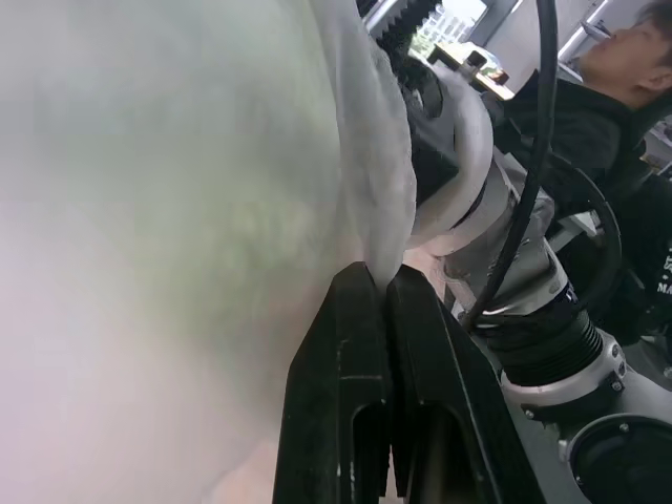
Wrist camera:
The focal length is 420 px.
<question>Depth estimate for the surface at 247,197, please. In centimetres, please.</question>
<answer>Somewhere near 8.9 centimetres.</answer>
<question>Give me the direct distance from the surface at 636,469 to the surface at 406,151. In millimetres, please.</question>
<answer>approx 232 millimetres</answer>
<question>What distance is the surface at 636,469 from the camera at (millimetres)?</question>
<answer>214 millimetres from the camera.</answer>
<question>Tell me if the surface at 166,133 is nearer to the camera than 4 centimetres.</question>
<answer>No.</answer>
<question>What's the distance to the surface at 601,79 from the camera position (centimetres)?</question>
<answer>Looks like 94.8 centimetres.</answer>
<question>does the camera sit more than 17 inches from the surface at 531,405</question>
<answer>No.</answer>
